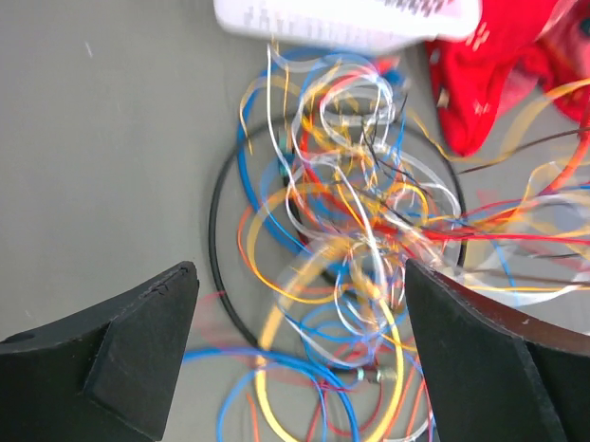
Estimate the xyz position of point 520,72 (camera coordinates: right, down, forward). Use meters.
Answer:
(0.317, -0.209, 0.515)

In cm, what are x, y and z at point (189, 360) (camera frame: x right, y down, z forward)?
(-8.3, 11.0, 29.1)

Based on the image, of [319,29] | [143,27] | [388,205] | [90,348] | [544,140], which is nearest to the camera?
[90,348]

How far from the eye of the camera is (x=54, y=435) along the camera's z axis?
0.224ft

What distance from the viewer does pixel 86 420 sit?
0.074 m

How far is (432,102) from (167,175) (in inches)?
12.91

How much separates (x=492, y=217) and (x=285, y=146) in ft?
0.966

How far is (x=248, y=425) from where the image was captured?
30.3 cm

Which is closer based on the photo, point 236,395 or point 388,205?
point 236,395

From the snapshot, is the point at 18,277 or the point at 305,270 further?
the point at 305,270

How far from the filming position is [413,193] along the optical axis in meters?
0.415

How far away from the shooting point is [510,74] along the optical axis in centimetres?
51.0

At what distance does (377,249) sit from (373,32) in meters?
0.205

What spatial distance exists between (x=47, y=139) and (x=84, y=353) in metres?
0.258

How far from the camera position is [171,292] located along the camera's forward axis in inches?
4.73

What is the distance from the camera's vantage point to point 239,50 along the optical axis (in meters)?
0.349

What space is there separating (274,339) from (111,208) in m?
0.171

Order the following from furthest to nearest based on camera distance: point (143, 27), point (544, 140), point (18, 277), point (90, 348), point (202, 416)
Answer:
point (544, 140) → point (143, 27) → point (202, 416) → point (18, 277) → point (90, 348)

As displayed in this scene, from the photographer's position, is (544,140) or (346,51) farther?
(544,140)

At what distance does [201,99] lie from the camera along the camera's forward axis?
327 mm

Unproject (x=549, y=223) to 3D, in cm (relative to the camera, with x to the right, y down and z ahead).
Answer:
(36.2, 0.3, 51.8)

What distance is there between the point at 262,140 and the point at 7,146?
19.4 cm

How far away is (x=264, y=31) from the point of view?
34.8cm
